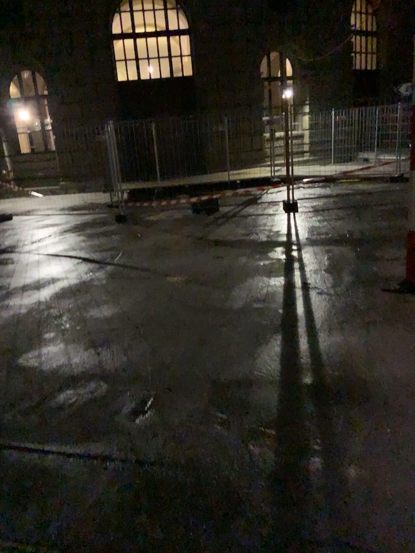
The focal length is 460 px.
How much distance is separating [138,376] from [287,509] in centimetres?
133

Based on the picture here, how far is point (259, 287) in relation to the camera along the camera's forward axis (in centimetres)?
439

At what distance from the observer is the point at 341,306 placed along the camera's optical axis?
373cm

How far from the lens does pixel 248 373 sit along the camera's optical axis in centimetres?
275

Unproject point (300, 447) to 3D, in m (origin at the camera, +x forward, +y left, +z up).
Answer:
(2.05, -0.42, -0.79)

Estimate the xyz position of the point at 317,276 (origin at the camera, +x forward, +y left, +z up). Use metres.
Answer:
(4.57, -1.10, -0.06)

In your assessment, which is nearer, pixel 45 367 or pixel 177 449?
pixel 177 449

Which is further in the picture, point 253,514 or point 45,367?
point 45,367

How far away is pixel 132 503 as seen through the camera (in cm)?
179

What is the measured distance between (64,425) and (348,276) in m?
3.10

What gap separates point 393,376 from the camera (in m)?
2.60

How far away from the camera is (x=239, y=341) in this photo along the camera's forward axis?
324cm

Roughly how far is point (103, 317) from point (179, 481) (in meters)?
2.15

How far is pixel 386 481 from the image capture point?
1.81 metres

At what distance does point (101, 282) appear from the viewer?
4.75 meters

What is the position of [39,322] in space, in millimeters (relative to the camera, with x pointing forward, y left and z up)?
(3840, 1398, -429)

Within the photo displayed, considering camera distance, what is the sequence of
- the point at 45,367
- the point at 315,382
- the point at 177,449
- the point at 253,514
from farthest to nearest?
the point at 45,367
the point at 315,382
the point at 177,449
the point at 253,514

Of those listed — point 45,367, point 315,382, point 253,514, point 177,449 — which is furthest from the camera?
point 45,367

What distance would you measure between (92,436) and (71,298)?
7.67ft

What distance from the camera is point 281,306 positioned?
3857 mm

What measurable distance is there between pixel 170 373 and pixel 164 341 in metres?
0.52

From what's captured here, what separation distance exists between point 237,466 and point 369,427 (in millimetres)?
679
